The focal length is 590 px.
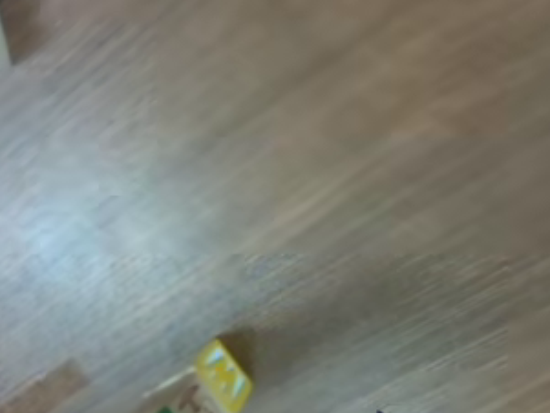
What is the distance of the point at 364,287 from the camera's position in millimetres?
266

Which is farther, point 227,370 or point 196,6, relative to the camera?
point 227,370

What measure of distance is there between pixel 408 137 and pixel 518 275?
7.7 cm

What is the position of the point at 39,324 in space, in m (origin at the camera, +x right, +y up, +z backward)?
(-0.114, -0.059, -0.316)

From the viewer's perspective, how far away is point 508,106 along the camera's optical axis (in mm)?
233

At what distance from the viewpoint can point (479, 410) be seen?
0.866 ft

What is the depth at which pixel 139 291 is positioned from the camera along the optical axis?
297mm

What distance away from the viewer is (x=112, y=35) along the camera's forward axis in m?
0.274

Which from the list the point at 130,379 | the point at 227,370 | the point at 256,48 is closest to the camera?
the point at 256,48

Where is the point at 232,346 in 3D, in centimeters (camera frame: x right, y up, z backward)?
(-1.9, -6.7, -29.0)

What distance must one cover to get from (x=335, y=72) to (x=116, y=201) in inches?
4.65

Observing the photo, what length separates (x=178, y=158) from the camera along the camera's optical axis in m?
0.277

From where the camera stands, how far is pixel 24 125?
29.4 centimetres

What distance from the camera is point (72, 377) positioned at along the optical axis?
0.318 m

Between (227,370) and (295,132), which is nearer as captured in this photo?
(295,132)

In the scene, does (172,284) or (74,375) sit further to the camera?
(74,375)

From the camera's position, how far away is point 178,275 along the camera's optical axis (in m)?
0.290

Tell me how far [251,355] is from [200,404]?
0.141 feet

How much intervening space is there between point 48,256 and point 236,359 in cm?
10.2

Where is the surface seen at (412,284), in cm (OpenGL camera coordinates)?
(6.2, -3.5, -26.0)

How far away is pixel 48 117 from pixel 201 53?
79 millimetres

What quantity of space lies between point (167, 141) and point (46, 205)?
0.226 feet

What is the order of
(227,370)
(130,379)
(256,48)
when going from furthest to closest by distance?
(130,379) > (227,370) > (256,48)
